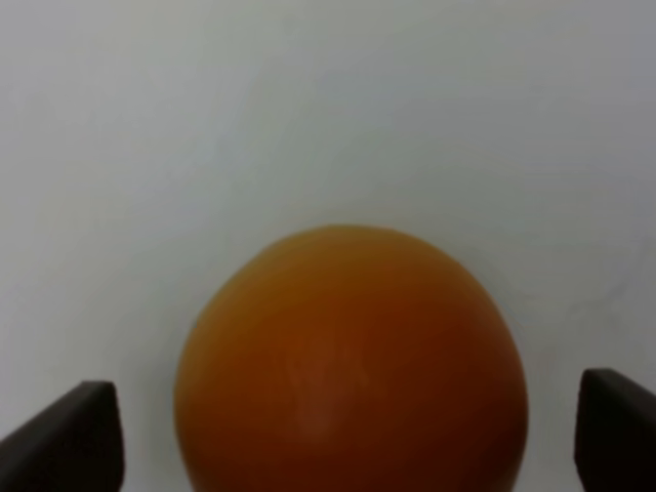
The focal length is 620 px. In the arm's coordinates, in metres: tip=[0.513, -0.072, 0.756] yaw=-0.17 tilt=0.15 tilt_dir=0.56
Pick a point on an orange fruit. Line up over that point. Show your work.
Orange fruit: pixel (343, 349)
Where the gripper would land: (351, 408)
Error right in the picture ≈ -0.004 m
Error up in the picture ≈ 0.022 m
Picture right, in the arm's axes = (cos(yaw), sin(yaw)) = (cos(-0.17), sin(-0.17)) = (0.986, -0.169)
Picture up, in the arm's axes = (-sin(yaw), cos(yaw)) = (0.169, 0.986)
Move = error right * picture right + error up * picture up = -0.004 * (0.986, -0.169) + 0.022 * (0.169, 0.986) = (0.000, 0.022) m
New position = tip + move = (0.513, -0.072) + (0.000, 0.022) = (0.513, -0.050) m
Length of the move = sqrt(0.000^2 + 0.022^2) = 0.022 m
Lined up before the move (within 0.02 m)? 0.022 >= 0.02, so no
